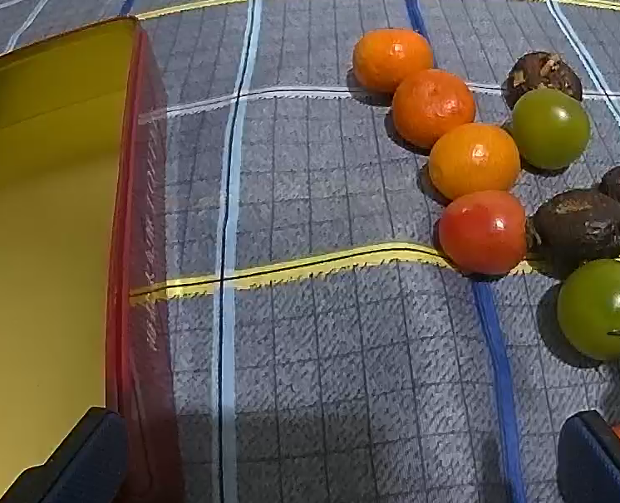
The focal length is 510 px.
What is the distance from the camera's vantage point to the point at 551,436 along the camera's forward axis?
0.154 meters

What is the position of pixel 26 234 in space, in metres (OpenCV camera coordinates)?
(-0.141, -0.009, 0.225)

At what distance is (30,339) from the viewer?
194 millimetres

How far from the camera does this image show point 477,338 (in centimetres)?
17.2

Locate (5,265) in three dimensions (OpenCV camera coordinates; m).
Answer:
(-0.148, 0.006, 0.216)

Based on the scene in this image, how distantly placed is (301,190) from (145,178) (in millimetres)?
67

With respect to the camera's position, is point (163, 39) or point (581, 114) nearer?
point (581, 114)

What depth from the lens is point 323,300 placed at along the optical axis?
0.186 metres

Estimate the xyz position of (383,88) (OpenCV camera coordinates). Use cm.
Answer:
(3.5, -7.8, 23.4)

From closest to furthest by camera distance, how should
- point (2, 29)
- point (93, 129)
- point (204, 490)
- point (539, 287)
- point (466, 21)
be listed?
point (204, 490), point (539, 287), point (93, 129), point (466, 21), point (2, 29)

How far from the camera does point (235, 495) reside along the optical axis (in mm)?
154

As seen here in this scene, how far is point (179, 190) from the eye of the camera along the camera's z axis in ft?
0.754

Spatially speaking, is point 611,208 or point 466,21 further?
point 466,21

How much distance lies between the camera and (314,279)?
0.628 feet

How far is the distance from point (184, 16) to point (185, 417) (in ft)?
0.878

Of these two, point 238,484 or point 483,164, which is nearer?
point 238,484

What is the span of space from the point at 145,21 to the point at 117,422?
12.10 inches

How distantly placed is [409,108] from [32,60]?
0.675 feet

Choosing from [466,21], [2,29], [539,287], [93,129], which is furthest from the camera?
[2,29]

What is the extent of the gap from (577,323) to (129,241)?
152 millimetres

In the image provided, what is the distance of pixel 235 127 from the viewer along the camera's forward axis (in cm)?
24.6

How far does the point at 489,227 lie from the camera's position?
6.81 inches

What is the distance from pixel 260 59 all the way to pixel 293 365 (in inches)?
7.20
